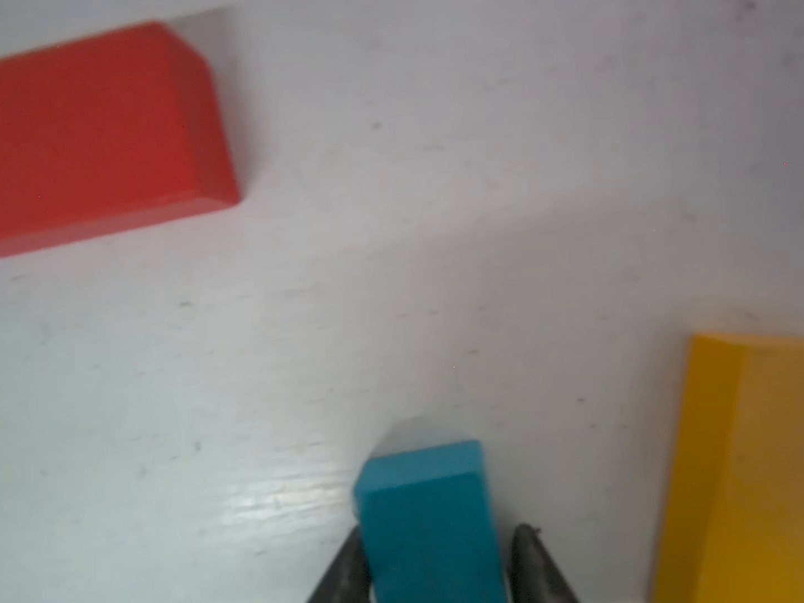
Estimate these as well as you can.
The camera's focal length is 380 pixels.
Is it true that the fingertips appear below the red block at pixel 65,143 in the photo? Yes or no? yes
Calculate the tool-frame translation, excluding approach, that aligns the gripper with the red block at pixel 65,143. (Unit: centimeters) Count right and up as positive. [-7.6, 8.6]
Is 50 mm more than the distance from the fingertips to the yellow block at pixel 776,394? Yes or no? no
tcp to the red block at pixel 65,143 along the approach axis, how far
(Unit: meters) 0.017
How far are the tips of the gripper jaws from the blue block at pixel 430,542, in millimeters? 22
